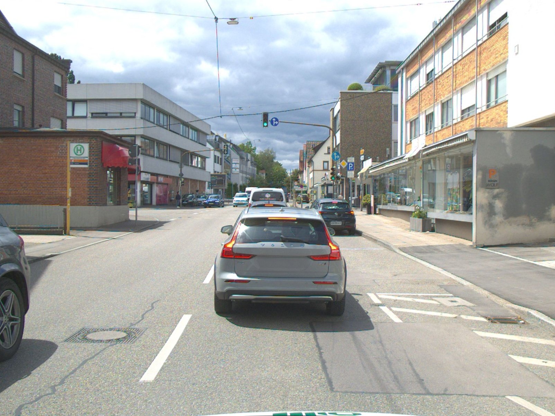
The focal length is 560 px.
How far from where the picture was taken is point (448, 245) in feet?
56.2

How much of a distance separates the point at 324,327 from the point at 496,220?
1134 centimetres

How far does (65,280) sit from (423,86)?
2717 cm

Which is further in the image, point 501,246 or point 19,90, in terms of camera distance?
point 19,90

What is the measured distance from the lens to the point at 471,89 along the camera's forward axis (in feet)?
83.0

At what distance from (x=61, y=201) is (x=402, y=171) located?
19.8 meters

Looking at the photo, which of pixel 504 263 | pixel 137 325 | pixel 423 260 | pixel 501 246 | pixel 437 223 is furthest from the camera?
pixel 437 223

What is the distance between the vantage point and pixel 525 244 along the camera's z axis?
53.5 feet

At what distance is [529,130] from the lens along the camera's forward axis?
16667 millimetres

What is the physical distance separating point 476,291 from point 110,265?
8.56m

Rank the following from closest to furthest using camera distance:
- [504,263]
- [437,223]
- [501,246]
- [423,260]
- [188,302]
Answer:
[188,302]
[504,263]
[423,260]
[501,246]
[437,223]

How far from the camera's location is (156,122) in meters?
64.6

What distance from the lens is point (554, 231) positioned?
1674cm

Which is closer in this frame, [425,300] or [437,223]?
[425,300]

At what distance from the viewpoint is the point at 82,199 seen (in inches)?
1016

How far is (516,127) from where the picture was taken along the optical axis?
16.7 metres

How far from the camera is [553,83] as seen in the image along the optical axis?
56.8ft

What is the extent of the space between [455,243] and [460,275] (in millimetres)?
5586

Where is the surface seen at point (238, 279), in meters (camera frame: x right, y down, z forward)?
(-0.55, 0.96, 7.88)

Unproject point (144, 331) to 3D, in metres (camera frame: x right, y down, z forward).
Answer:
(-1.59, 1.42, 6.75)

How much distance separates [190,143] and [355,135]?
3104cm

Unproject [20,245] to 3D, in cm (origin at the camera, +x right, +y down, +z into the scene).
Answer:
(-270, 38, 595)

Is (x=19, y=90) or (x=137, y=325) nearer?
(x=137, y=325)
